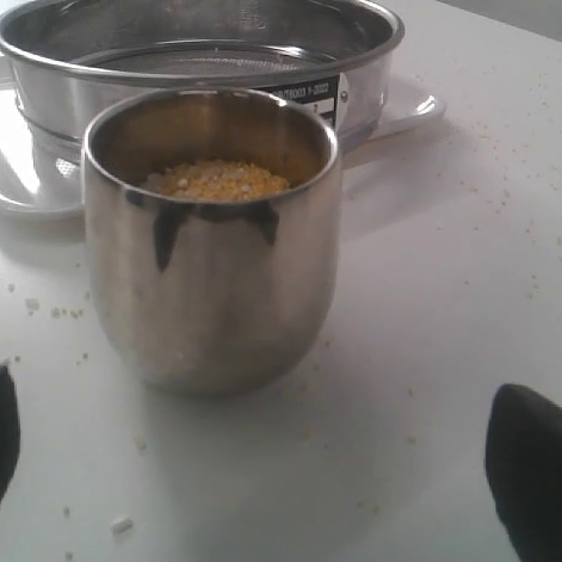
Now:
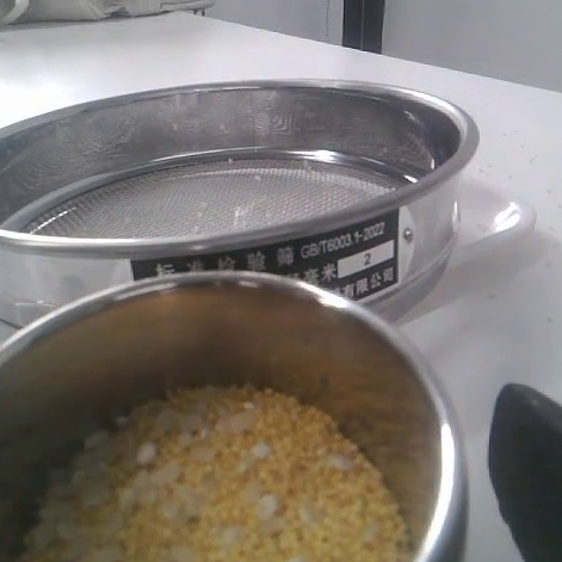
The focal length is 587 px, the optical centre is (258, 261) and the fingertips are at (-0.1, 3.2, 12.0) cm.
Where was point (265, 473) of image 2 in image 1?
[247, 197]
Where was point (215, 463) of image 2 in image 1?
[220, 190]
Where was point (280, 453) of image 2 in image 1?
[256, 190]
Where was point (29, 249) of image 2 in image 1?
[78, 76]
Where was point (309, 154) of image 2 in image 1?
[281, 49]
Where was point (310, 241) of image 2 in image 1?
[278, 89]
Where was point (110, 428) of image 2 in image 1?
[161, 173]
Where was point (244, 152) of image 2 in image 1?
[228, 43]
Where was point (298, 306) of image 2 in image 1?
[268, 105]
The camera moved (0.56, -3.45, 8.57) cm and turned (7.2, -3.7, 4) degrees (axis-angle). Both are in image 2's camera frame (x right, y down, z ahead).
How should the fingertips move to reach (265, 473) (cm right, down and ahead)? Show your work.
Same point in image 1: (247, 197)
Lens distortion: small
Without the rotation = (247, 197) rotated by (-7.2, 3.7, -4) degrees = (283, 271)
Parallax in y = 271 - 473 = -202 px
Pixels from centre = 271 - 261 = 10 px
Depth = (focal length * move down - pixels from centre * move ahead) / parallax = (587 * (-3.45) - 10 * 8.57) / (-202) = (-2025.15 - 85.7) / (-202) = -2110.85 / (-202) = 10.4 cm
Right of the camera = (x - centre x) * depth / focal length = (265 - 258) * 10.4 / 587 = 0.1 cm
Down from the camera = (y - centre y) * depth / focal length = (473 - 261) * 10.4 / 587 = 3.8 cm
From the fingertips = (right, down, depth) - fingertips = (0.1, 3.8, 10.4) - (-0.1, 3.2, 12.0) = (0.2, 0.6, -1.6) cm
Would closing now pinch that exact spot? yes
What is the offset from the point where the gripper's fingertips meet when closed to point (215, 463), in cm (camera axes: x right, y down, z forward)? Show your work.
Same point in image 1: (220, 190)
Lens distortion: small
Without the rotation = (220, 190) rotated by (-7.2, 3.7, -4) degrees = (256, 266)
Parallax in y = 266 - 463 = -197 px
Pixels from centre = 266 - 261 = 5 px
Depth = (focal length * move down - pixels from centre * move ahead) / parallax = (587 * (-3.45) - 5 * 8.57) / (-197) = (-2025.15 - 42.85) / (-197) = -2068 / (-197) = 10.5 cm
Right of the camera = (x - centre x) * depth / focal length = (215 - 258) * 10.5 / 587 = -0.8 cm
Down from the camera = (y - centre y) * depth / focal length = (463 - 261) * 10.5 / 587 = 3.6 cm
From the fingertips = (right, down, depth) - fingertips = (-0.8, 3.6, 10.5) - (-0.1, 3.2, 12.0) = (-0.7, 0.4, -1.5) cm
Would closing now pinch that exact spot? yes
